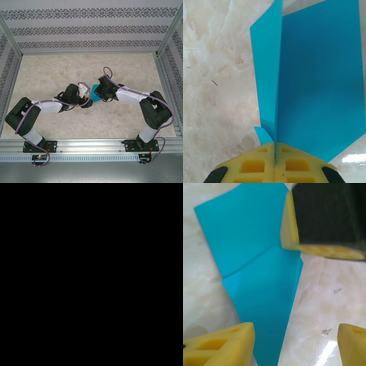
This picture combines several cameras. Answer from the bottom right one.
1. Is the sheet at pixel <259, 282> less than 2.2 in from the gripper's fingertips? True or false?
false
